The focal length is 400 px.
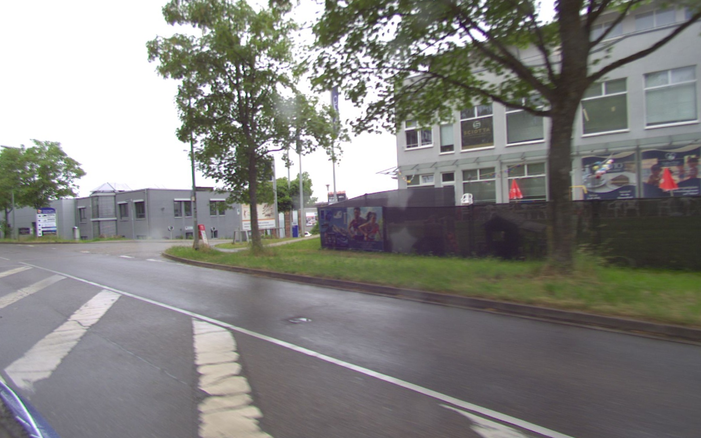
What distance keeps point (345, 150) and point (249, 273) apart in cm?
566

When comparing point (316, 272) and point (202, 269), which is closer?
point (316, 272)

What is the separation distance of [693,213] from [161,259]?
16.4m

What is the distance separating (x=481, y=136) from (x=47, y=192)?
117ft

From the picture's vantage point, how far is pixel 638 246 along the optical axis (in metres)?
10.4

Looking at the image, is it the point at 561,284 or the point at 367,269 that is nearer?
the point at 561,284

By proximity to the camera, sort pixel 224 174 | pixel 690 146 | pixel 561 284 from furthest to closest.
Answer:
pixel 690 146, pixel 224 174, pixel 561 284

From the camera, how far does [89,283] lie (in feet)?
30.4

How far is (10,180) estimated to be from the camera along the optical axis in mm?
31853

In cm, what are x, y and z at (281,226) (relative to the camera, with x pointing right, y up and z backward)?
(-423, -46, -2414)

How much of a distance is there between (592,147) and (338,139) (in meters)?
13.7

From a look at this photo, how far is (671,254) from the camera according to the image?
10.1 m

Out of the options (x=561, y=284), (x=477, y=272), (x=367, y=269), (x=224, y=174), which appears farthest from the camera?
(x=224, y=174)

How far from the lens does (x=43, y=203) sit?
33.3 m

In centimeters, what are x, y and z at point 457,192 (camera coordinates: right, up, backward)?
(637, 151, -2370)

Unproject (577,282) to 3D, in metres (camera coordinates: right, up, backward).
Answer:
(3.84, -1.05, -6.83)

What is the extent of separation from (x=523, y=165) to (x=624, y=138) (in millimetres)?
4586

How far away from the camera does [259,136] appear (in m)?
12.7

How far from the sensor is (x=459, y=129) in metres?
23.6

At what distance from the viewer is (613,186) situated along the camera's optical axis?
1948 cm

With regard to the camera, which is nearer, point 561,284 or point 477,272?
point 561,284

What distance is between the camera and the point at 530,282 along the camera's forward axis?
6926 mm

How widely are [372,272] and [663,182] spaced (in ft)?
55.5
